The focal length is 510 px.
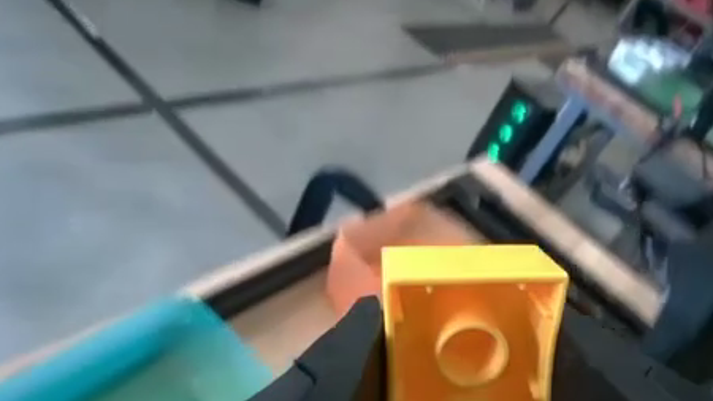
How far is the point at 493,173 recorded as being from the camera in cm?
74.3

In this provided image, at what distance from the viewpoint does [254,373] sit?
1.047ft

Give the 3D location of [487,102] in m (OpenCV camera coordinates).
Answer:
(0.886, -0.661, 3.443)

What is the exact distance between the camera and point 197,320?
1.087 ft

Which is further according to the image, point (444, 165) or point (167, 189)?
point (444, 165)

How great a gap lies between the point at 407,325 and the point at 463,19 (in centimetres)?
495.9

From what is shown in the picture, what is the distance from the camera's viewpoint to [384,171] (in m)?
2.326

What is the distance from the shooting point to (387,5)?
4.159m

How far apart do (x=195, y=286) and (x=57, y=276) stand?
115.2cm

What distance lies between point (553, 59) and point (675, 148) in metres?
3.665

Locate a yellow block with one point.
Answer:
[469, 368]

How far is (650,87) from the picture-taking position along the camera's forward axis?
5.295ft

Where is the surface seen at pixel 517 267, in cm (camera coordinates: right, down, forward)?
(3.0, 1.2, 9.2)

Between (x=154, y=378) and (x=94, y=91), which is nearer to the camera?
(x=154, y=378)

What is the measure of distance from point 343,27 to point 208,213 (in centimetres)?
210.1

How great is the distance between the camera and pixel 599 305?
0.577m

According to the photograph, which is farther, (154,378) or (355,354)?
(154,378)

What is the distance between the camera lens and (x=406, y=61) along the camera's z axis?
11.328 feet
